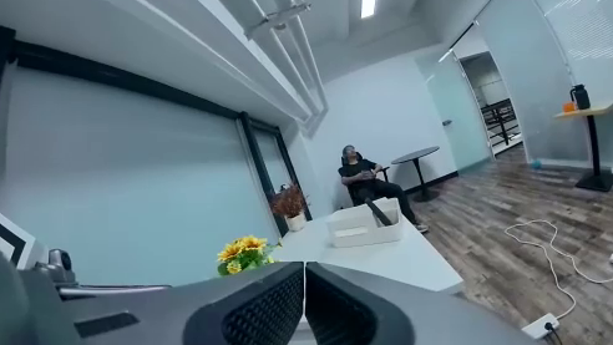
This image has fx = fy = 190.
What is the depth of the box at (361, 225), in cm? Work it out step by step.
Actual size ≈ 25.3 cm
Edges: (330, 233), (402, 216)
Size in the image = √((402 − 330)² + (233 − 216)²) = 74 px
Depth = focal length × actual size / size in the image = 190 × 25.3 / 74 = 65.0 cm
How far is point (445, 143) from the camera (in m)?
2.983
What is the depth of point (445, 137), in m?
2.976
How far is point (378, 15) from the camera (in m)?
2.906
